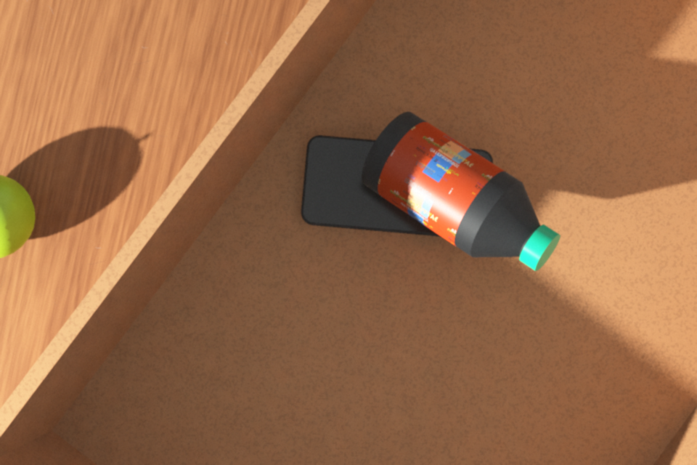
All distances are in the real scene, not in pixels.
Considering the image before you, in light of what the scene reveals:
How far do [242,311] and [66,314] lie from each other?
13.4 centimetres

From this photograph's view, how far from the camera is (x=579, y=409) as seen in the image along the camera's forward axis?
820 mm

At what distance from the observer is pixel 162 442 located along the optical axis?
2.688 feet

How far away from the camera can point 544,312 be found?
82.4 centimetres

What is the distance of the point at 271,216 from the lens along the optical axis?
2.713 ft

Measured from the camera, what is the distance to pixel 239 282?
0.825 metres

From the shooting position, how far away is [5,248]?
78.7 centimetres

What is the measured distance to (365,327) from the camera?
0.823 metres

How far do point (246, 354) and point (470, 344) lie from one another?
0.170 metres

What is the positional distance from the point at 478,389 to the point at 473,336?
0.040 metres

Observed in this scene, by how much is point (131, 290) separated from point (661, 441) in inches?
16.15

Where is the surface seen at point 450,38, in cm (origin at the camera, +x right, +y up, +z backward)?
(7.8, 14.9, -83.3)

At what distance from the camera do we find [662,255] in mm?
825

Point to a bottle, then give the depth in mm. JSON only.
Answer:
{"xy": [456, 192], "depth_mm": 738}

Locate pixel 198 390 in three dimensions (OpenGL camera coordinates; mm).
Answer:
(-114, -120, -821)
